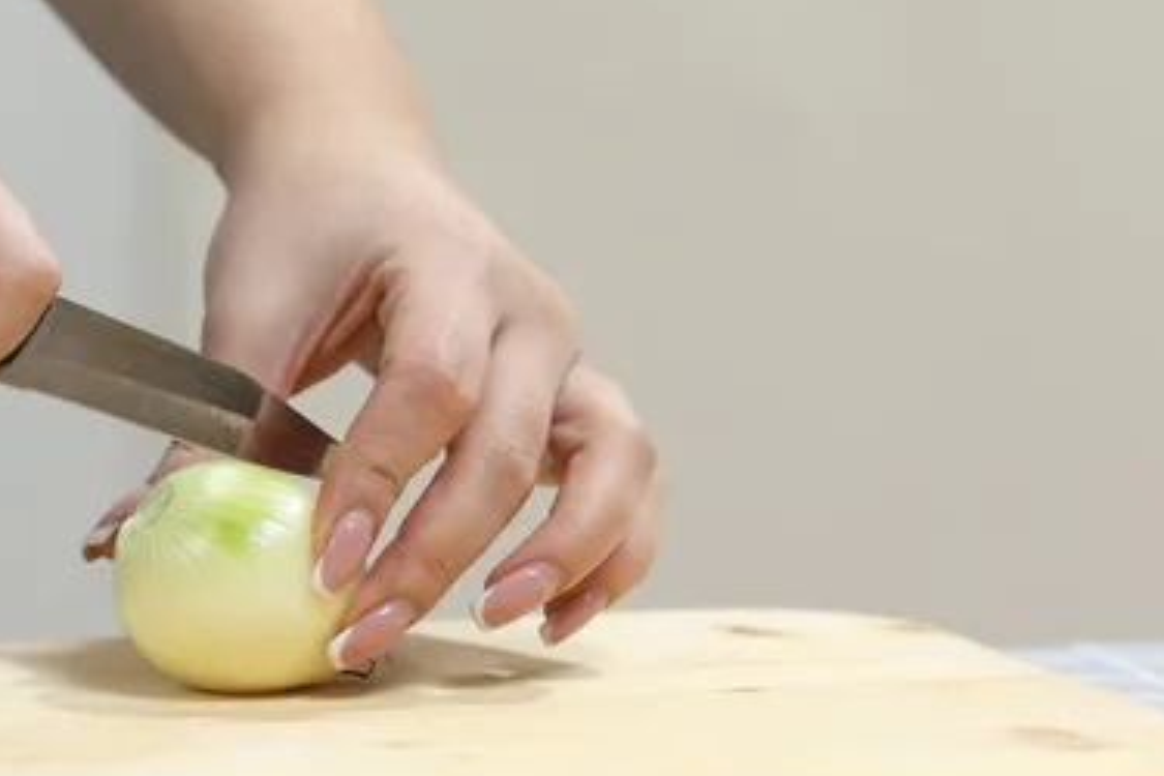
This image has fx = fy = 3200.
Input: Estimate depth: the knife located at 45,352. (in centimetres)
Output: 81.6 cm
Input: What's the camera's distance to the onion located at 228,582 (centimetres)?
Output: 82.1 cm
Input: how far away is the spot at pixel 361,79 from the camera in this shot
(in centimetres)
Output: 92.3 cm
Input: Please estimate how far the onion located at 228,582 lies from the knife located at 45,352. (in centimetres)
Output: 7.5 cm
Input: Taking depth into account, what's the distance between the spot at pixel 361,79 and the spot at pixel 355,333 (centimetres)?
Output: 7.4 cm
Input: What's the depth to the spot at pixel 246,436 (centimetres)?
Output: 87.7 cm
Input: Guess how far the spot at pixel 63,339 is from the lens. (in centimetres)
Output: 81.9 cm
